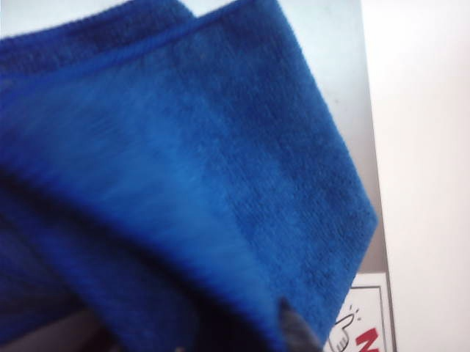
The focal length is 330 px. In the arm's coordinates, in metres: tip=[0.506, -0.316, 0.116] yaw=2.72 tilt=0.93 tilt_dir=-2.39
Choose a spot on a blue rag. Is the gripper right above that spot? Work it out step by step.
Blue rag: at (181, 191)
Where the gripper would land: (187, 306)
Error right in the picture ≈ -0.006 m
Error up in the picture ≈ 0.038 m
Picture right, in the arm's axes = (cos(yaw), sin(yaw)) = (cos(2.72), sin(2.72)) = (-0.912, 0.409)
Picture up, in the arm's axes = (-sin(yaw), cos(yaw)) = (-0.409, -0.912)
Move = error right × picture right + error up × picture up = -0.006 × (-0.912, 0.409) + 0.038 × (-0.409, -0.912) = (-0.010, -0.037) m
New position = tip + move = (0.506, -0.316) + (-0.010, -0.037) = (0.496, -0.353) m
Length of the move = √((-0.010)² + (-0.037)²) = 0.038 m
Lined up (within 0.02 m)? 0.038 ≥ 0.02, so no
